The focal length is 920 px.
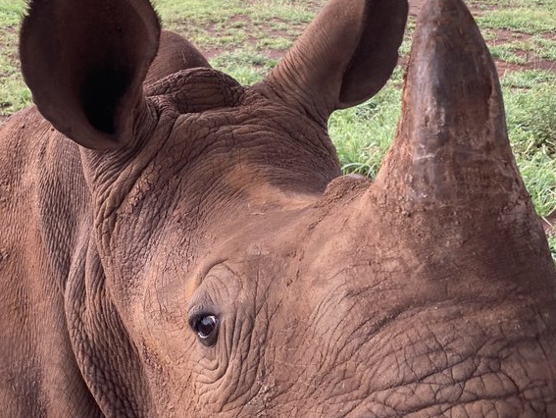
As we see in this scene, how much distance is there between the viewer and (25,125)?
253 centimetres

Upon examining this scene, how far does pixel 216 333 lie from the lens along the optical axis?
1756 millimetres

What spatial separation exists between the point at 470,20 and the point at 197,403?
0.91 metres

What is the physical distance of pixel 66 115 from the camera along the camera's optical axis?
6.55ft

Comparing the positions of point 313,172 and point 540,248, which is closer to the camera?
point 540,248

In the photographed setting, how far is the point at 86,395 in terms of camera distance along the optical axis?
2.22m

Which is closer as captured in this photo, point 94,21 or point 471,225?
point 471,225

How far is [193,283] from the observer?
1.87 m

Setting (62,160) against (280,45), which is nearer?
(62,160)

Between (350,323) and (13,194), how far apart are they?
1262 mm

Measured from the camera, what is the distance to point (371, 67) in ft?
8.36

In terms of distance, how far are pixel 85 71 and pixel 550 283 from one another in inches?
45.6

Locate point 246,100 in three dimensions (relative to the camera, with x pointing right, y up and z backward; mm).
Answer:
(-79, 269, -2296)

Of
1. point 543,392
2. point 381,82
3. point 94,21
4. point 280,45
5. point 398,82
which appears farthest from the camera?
point 280,45

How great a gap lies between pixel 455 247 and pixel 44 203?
126 cm

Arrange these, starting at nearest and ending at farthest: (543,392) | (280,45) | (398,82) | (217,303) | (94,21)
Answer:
1. (543,392)
2. (217,303)
3. (94,21)
4. (398,82)
5. (280,45)

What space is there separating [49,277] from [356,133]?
574 centimetres

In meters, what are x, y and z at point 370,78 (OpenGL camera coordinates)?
(0.25, 0.36, -2.57)

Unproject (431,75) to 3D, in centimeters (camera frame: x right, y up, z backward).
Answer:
(24, 21, -144)

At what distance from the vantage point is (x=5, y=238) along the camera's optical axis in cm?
238

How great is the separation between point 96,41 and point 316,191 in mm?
606

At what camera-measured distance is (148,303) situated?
6.56ft

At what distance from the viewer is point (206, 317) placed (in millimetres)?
1785
